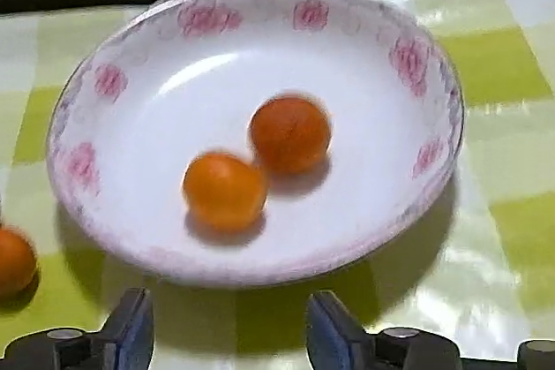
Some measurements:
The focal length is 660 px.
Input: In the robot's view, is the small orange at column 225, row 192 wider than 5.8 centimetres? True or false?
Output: false
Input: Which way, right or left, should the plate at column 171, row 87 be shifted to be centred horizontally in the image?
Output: right
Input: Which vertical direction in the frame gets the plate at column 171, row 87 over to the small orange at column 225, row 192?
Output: down
